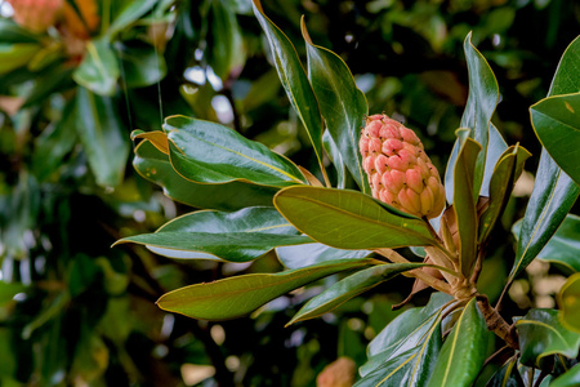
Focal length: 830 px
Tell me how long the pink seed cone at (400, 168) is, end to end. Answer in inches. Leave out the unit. 3.6
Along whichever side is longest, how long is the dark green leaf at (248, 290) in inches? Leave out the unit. 6.2
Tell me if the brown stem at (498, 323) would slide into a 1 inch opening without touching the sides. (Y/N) Y
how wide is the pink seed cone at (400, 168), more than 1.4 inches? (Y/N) Y
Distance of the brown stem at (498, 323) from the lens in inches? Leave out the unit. 25.6
